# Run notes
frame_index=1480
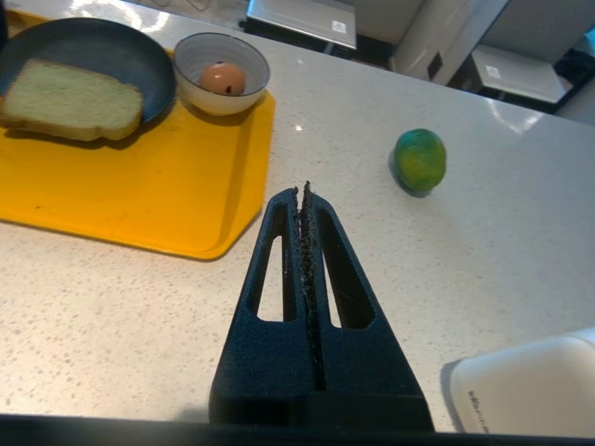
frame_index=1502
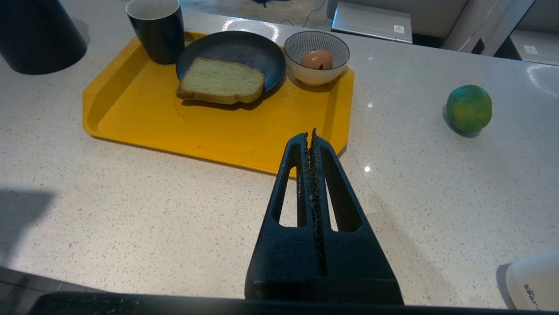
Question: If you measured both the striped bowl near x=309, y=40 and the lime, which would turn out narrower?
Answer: the lime

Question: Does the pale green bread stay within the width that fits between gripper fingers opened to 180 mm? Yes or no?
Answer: yes

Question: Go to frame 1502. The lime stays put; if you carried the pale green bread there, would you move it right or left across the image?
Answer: right

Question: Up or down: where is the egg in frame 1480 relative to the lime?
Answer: up

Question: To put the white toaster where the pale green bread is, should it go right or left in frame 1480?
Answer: left

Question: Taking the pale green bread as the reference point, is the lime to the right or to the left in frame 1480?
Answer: right

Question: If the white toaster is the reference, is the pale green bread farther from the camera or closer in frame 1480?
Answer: farther

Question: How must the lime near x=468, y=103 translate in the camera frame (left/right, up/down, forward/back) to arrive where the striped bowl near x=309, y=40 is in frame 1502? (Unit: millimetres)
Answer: left 242 mm, then up 133 mm, then forward 84 mm

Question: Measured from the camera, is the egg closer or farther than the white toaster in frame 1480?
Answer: farther

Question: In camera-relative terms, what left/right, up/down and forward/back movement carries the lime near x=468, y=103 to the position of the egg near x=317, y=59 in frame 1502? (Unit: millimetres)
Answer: left 230 mm, then up 91 mm, then forward 66 mm

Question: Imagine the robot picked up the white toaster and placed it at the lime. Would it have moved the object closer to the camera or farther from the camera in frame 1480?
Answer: farther

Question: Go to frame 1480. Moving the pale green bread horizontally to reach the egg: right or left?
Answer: right

